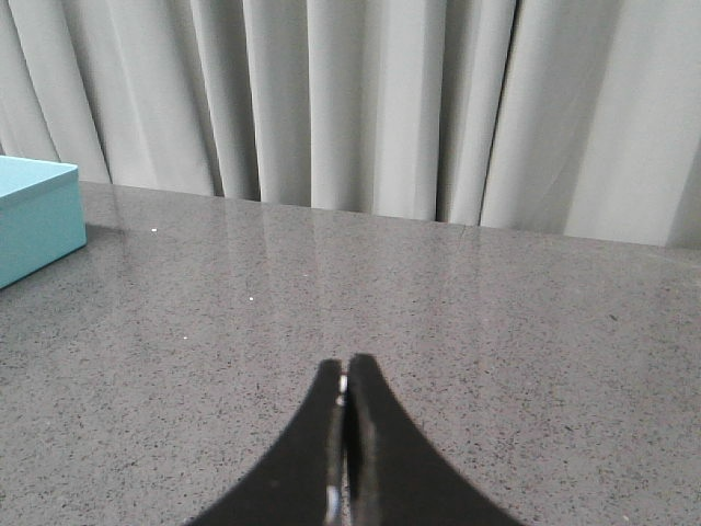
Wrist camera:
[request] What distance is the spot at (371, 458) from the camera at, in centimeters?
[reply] approx. 7.7 cm
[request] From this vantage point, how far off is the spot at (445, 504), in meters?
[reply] approx. 0.064 m
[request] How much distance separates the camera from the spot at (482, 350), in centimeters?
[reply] approx. 48.4 cm
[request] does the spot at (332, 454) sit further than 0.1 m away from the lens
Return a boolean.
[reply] false
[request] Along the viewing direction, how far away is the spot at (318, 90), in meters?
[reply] approx. 0.726 m
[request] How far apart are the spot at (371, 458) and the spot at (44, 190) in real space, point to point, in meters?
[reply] approx. 0.645 m
